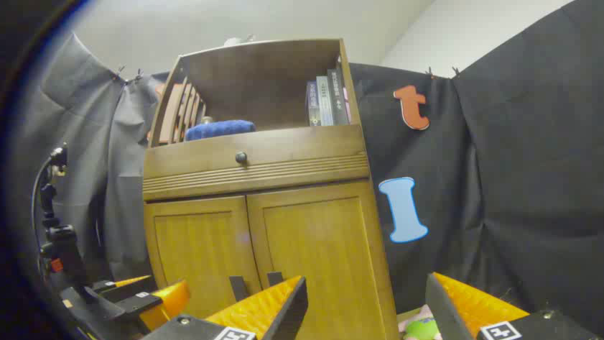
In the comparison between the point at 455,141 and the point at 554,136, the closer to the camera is the point at 554,136.
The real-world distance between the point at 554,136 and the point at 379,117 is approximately 34 in.
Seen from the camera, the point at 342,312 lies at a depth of 17 in.
